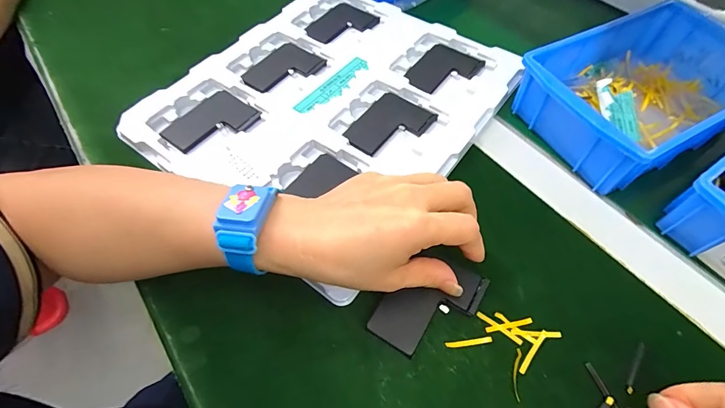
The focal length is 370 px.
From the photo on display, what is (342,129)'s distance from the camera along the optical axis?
355 millimetres

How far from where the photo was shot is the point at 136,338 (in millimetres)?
1050

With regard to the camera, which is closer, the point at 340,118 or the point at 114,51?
the point at 340,118

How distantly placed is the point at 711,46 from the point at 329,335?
44.3cm

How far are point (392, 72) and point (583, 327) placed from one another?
28.8cm

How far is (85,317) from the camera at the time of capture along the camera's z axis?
1043 millimetres

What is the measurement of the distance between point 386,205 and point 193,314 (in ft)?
0.522

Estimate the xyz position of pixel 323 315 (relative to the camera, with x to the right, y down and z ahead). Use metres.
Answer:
(-0.027, 0.078, 0.265)

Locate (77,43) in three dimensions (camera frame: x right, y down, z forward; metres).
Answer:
(-0.403, -0.227, 0.522)

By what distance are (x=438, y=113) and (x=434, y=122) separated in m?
0.010

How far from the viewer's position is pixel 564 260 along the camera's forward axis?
0.288 meters

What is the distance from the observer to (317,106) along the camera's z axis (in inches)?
14.21

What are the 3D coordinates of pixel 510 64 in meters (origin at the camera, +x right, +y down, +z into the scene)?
(0.156, -0.148, 0.390)

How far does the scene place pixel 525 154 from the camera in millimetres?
349

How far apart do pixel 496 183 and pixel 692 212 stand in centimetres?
13.6

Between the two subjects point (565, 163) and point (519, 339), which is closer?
point (519, 339)

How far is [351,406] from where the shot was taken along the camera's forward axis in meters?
0.238

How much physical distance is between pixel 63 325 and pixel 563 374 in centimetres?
123.5

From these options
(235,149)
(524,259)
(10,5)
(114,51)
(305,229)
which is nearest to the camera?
(305,229)

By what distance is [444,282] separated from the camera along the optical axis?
0.254 metres

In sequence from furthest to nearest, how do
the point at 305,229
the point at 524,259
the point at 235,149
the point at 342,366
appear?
1. the point at 235,149
2. the point at 524,259
3. the point at 342,366
4. the point at 305,229

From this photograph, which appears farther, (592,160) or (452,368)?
(592,160)

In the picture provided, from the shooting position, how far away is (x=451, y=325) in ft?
0.858
